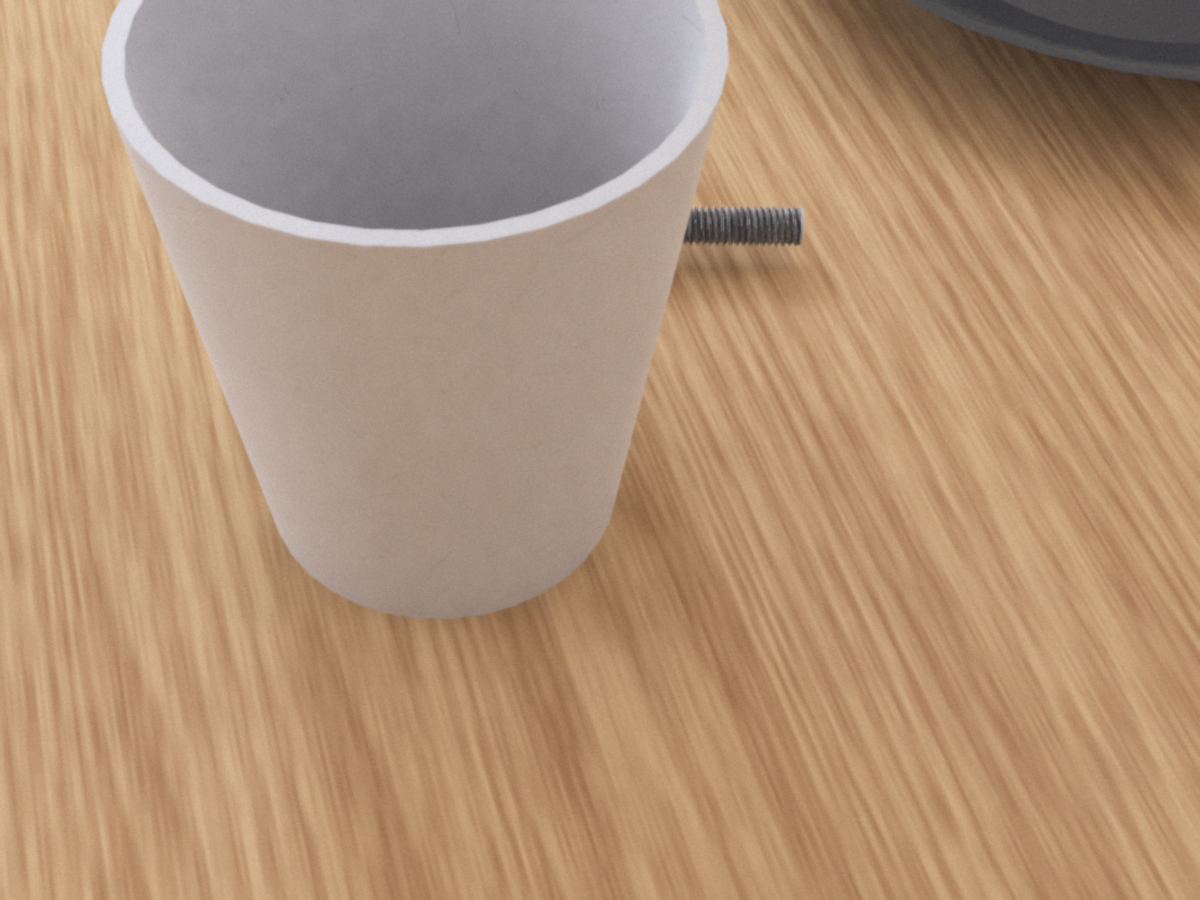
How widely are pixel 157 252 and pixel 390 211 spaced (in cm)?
6.7

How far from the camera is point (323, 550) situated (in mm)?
301

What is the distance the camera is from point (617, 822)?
0.934ft

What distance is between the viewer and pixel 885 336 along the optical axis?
356mm

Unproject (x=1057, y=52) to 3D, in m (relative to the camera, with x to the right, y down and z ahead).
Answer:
(0.092, -0.080, 0.378)

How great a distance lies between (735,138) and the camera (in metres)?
0.395

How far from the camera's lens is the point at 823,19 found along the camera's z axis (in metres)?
0.424

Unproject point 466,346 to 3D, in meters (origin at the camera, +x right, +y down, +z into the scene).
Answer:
(-0.018, -0.014, 0.249)

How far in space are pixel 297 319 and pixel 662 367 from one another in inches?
4.49

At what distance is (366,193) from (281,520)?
0.189 feet

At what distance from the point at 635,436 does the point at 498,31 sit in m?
0.078

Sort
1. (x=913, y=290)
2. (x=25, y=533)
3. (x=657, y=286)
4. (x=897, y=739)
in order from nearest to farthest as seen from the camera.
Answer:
1. (x=657, y=286)
2. (x=897, y=739)
3. (x=25, y=533)
4. (x=913, y=290)

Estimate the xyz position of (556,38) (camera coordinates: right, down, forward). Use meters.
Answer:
(-0.007, -0.065, 0.298)

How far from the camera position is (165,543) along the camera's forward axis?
319 mm

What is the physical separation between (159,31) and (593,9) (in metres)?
0.066

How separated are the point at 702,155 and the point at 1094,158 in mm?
163

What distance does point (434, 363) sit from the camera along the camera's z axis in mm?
251

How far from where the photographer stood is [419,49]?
0.305m

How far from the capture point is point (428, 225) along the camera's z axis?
0.326 meters

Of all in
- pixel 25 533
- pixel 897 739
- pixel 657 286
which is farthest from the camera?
pixel 25 533

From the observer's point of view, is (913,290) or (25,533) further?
(913,290)

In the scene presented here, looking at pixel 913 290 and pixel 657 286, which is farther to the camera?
pixel 913 290

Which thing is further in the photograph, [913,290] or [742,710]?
[913,290]
